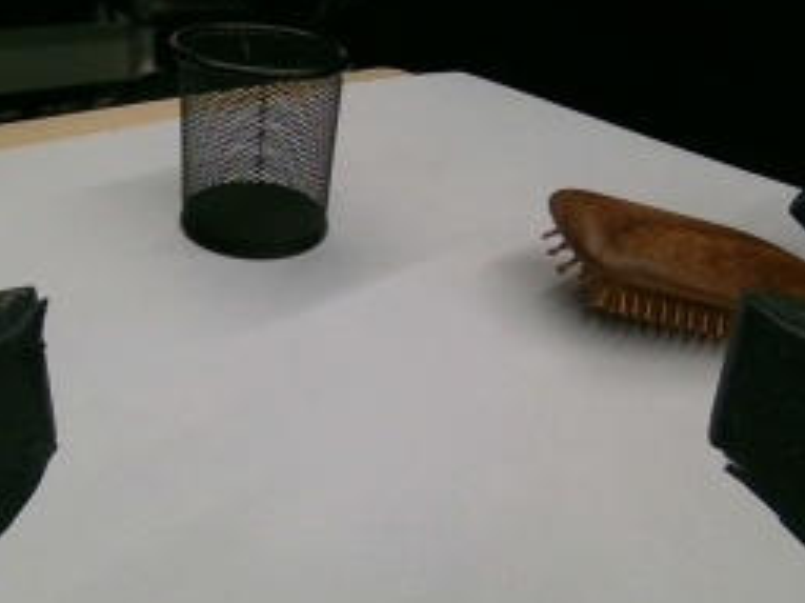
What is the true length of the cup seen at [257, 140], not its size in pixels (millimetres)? 127 millimetres.
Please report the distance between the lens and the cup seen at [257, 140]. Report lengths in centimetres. 32.5 centimetres.
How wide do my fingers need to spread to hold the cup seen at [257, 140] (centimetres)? 7.6 centimetres.
